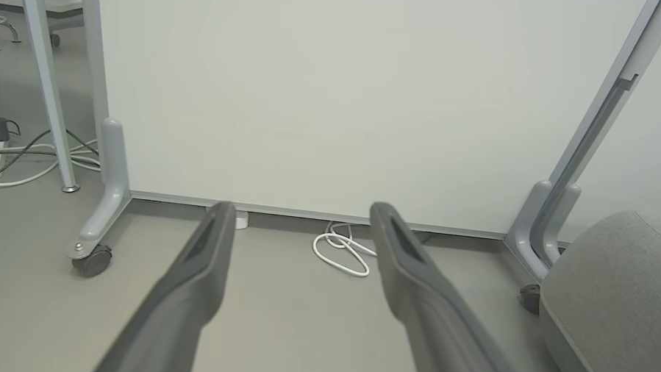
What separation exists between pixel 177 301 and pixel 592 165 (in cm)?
98.8

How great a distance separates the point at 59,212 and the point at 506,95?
1.00 metres

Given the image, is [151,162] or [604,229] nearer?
[604,229]

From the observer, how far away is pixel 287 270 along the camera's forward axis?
2.527 feet

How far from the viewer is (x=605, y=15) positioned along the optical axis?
66.1 centimetres

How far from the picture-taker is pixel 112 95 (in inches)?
26.20

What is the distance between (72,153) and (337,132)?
812mm

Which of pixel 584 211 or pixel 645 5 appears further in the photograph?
pixel 584 211

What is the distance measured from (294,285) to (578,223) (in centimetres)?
73.1

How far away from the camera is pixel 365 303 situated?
0.73 m

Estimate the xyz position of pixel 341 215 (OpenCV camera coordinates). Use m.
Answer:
(0.026, 0.070, 0.853)

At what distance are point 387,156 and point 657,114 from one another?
0.58 m

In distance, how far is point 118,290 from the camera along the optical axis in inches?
25.10

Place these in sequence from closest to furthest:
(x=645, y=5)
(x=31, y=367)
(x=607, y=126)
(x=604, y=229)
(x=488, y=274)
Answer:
(x=31, y=367)
(x=604, y=229)
(x=645, y=5)
(x=607, y=126)
(x=488, y=274)

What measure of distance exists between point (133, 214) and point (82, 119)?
27.40 inches

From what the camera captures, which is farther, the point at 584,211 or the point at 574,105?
the point at 584,211

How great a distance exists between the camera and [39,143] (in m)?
1.00

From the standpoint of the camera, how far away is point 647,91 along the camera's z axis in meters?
0.74

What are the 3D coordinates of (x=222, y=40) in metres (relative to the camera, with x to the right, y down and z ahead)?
(-0.193, -0.261, 0.631)

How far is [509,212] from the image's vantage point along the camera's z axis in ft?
2.91

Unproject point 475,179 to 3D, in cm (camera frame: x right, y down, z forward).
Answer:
(32.8, -1.6, 82.8)

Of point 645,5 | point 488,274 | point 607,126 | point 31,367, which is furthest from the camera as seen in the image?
point 488,274

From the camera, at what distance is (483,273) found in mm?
894
